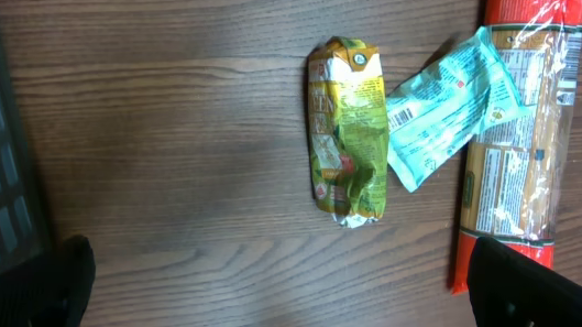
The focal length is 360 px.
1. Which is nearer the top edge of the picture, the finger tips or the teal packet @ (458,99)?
the teal packet @ (458,99)
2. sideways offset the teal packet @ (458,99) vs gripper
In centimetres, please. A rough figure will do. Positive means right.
+15
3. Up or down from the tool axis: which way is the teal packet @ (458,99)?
down
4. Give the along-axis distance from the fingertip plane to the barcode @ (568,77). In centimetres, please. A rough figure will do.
21
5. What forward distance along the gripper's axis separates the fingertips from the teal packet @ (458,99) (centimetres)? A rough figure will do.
21
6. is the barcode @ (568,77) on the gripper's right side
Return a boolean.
true
